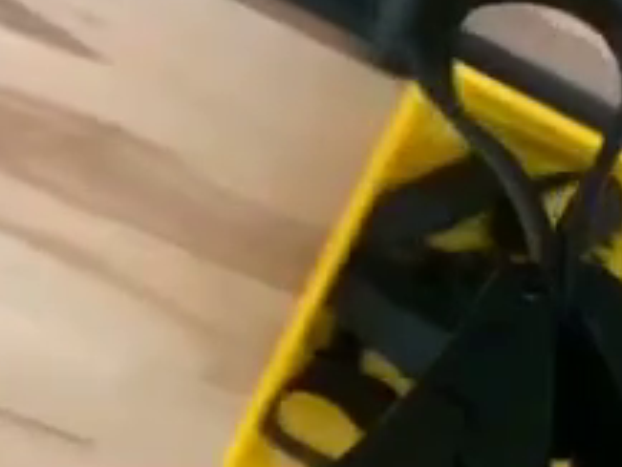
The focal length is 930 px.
Checking: how far is the black clip at (411, 216) from my camera right now in meters? Return JSON. -> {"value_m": 0.310}
how far away is point (282, 130) from the camera in this shot
(in meters) Return JSON. -> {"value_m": 0.338}
Is it point (617, 371) or the yellow bin at (365, 296) that's farther from the camera? Return JSON. -> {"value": "yellow bin at (365, 296)"}
Give me the range from the camera to point (262, 73). (in meters) Return JSON. -> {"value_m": 0.333}
Point (164, 113) — depth in meters? Return JSON. -> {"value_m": 0.334}
